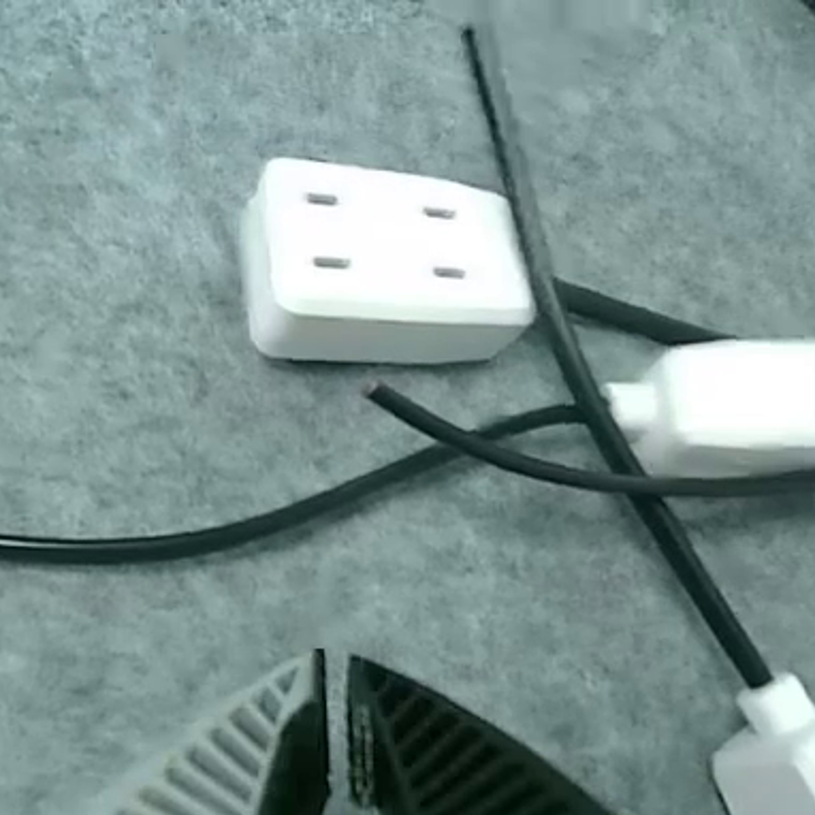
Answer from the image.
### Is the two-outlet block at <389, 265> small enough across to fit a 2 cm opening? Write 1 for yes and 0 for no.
0

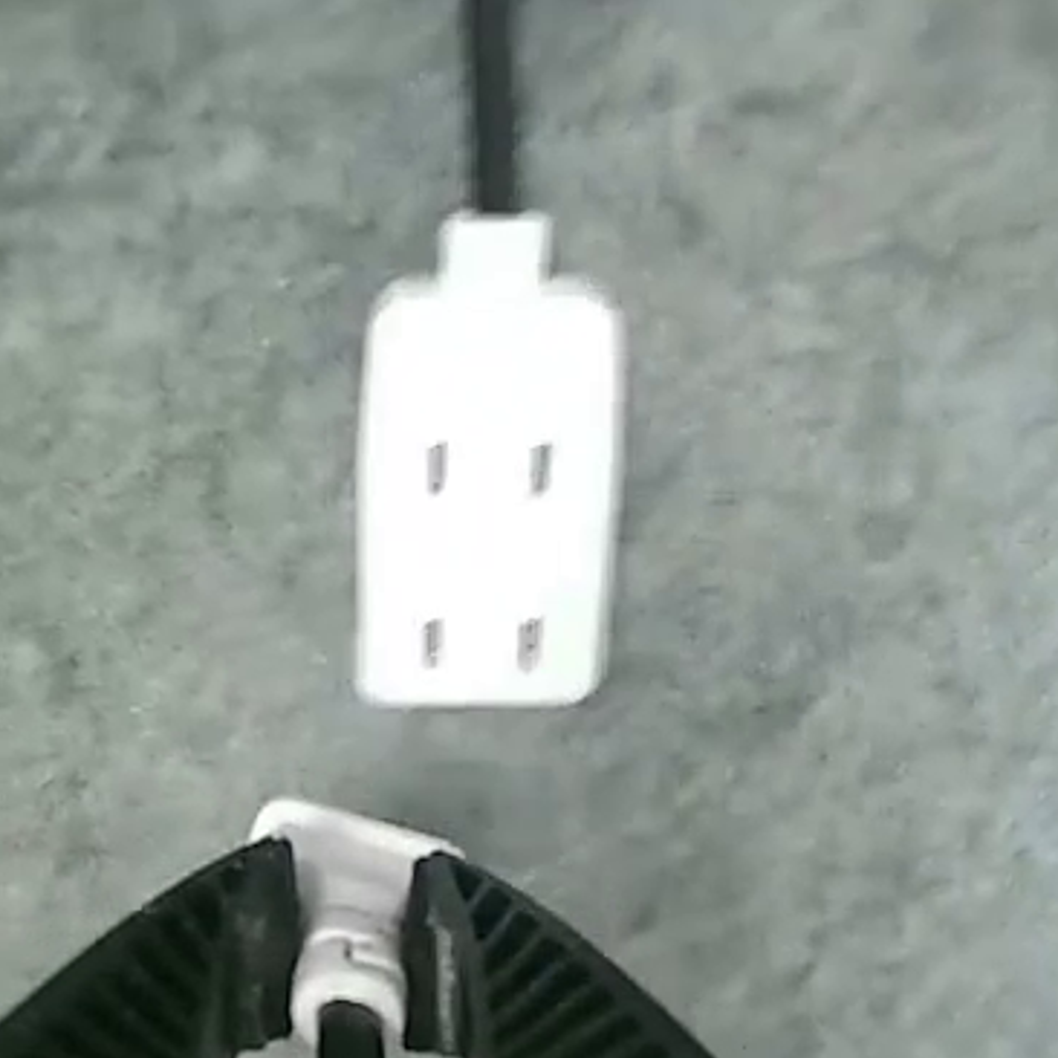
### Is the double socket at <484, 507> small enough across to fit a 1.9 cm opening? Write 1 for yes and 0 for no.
0

